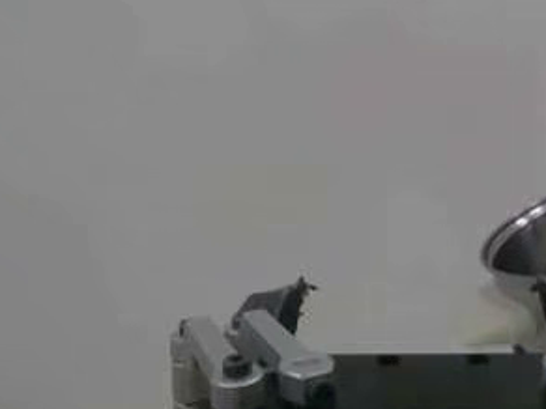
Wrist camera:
line length the surface at (391, 309) to the surface at (498, 249): 26.8 cm
sensor-to-surface at (391, 309) distance: 71.6 cm
the surface at (272, 157) distance to camera: 70.7 cm
distance camera to the surface at (518, 241): 48.6 cm
